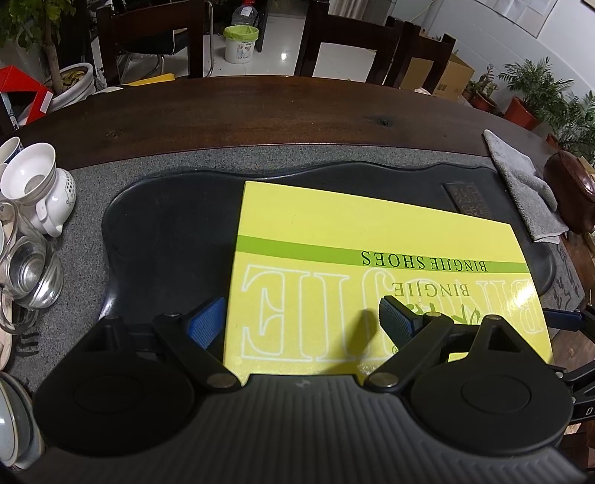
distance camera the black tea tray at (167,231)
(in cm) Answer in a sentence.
Its depth is about 26.1 centimeters.
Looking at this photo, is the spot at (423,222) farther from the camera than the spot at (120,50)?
No.
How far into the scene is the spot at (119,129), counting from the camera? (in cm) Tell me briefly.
Somewhere near 32.0 centimeters.
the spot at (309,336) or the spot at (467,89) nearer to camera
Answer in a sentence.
The spot at (309,336) is closest.
